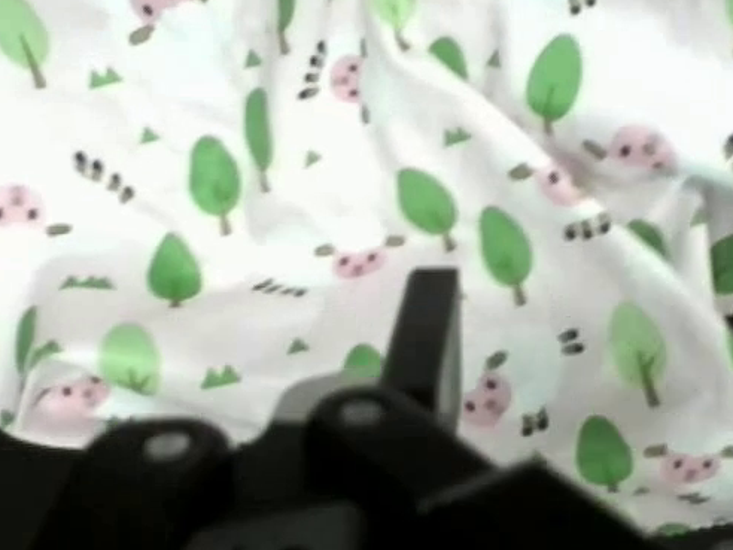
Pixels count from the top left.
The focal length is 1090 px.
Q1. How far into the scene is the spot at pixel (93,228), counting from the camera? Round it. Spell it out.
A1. twenty-eight centimetres

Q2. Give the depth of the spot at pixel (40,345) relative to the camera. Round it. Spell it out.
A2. twenty-six centimetres

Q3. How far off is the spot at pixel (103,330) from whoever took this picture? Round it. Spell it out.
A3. twenty-six centimetres

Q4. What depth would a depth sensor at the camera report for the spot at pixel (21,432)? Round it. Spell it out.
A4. twenty-seven centimetres

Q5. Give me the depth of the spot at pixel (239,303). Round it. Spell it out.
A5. twenty-six centimetres

